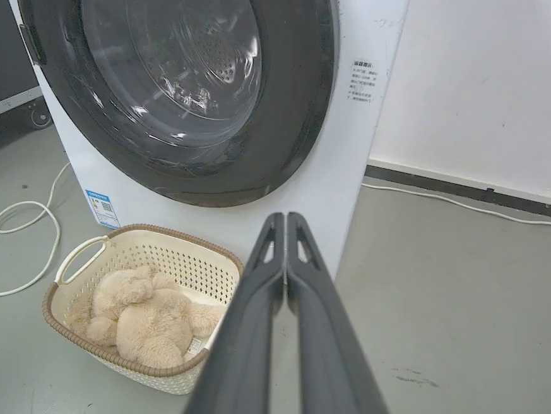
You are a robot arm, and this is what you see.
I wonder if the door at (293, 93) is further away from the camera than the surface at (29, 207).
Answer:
No.
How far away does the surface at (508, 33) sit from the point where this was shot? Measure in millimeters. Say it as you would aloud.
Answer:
Six hundred ninety-eight millimetres.
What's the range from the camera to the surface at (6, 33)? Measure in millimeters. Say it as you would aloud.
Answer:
Nine hundred eighty-eight millimetres.
